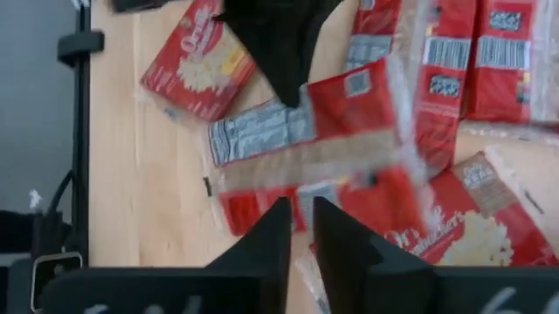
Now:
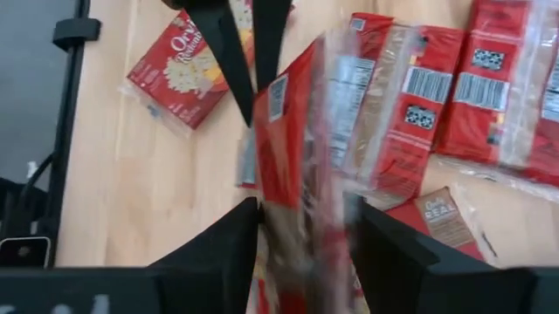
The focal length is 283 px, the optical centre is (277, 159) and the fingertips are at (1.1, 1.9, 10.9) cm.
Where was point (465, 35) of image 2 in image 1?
[478, 0]
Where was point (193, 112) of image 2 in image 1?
[213, 109]
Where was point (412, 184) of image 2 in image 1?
[446, 153]
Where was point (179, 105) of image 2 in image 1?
[198, 105]
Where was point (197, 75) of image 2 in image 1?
[212, 72]
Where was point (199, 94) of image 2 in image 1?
[217, 91]
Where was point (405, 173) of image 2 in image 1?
[437, 143]
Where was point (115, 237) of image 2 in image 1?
[148, 244]
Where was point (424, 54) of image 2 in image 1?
[439, 24]
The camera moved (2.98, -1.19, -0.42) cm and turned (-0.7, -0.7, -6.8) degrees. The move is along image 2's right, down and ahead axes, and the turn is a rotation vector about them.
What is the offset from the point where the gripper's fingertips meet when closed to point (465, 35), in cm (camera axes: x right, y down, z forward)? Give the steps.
Match in image 1: (478, 0)
Lens distortion: small
Corrected for the turn = (478, 0) rotated by (0.7, 0.7, 6.8) degrees = (503, 20)
Parallax in x = 503 - 465 = 38 px
Pixels from centre = 503 - 277 = 226 px
Depth = (focal length * move right - pixels from centre * move ahead) / parallax = (283 * 2.98 - 226 * (-0.42)) / 38 = (843.34 - (-94.92)) / 38 = 938.26 / 38 = 24.7 cm
Right of the camera ~ 16.6 cm
Down from the camera ~ -11.0 cm
Offset = (right, down, depth) - fingertips = (16.6, -11.0, 24.7) - (1.1, 1.9, 10.9) = (15.5, -12.9, 13.8) cm
Between the fingers? no
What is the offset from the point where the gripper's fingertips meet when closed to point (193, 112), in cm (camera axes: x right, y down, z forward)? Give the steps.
Match in image 1: (213, 109)
Lens distortion: small
Corrected for the turn = (213, 109) rotated by (0.7, 0.7, 6.8) degrees = (223, 99)
Parallax in x = 223 - 193 = 30 px
Pixels from centre = 223 - 277 = -54 px
Depth = (focal length * move right - pixels from centre * move ahead) / parallax = (283 * 2.98 - (-54) * (-0.42)) / 30 = (843.34 - 22.68) / 30 = 820.66 / 30 = 27.4 cm
Right of the camera = (x - centre x) * depth / focal length = (193 - 277) * 27.4 / 283 = -8.1 cm
Down from the camera = (y - centre y) * depth / focal length = (112 - 159) * 27.4 / 283 = -4.6 cm
Offset = (right, down, depth) - fingertips = (-8.1, -4.6, 27.4) - (1.1, 1.9, 10.9) = (-9.2, -6.5, 16.5) cm
Between the fingers? no
